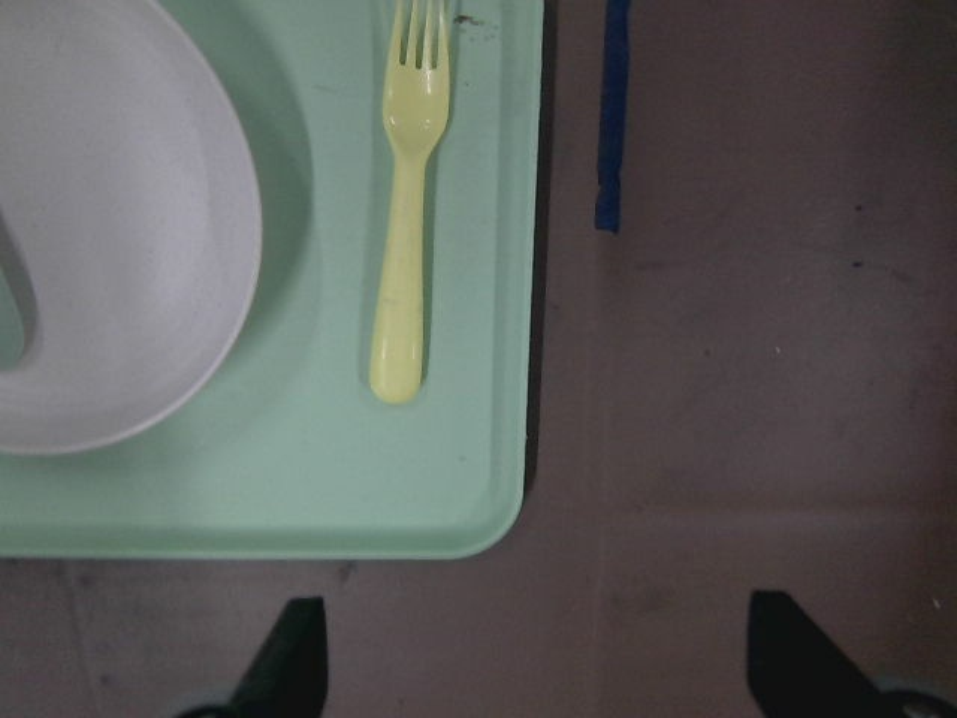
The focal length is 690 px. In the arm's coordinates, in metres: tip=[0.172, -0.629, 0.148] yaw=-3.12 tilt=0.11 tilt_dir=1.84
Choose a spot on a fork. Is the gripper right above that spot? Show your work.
Fork: pixel (416, 74)
Going straight down, the gripper lands at: (501, 421)
Error right in the picture ~ -0.030 m
Error up in the picture ~ 0.144 m
Picture right, in the arm's axes = (cos(yaw), sin(yaw)) = (cos(-3.12), sin(-3.12)) = (-1.000, -0.022)
Picture up, in the arm's axes = (-sin(yaw), cos(yaw)) = (0.022, -1.000)
Move = error right * picture right + error up * picture up = -0.030 * (-1.000, -0.022) + 0.144 * (0.022, -1.000) = (0.033, -0.143) m
New position = tip + move = (0.172, -0.629) + (0.033, -0.143) = (0.205, -0.772) m
Length of the move = sqrt(0.033**2 + (-0.143)**2) = 0.147 m
Lined up (within 0.02 m)? 0.147 >= 0.02, so no
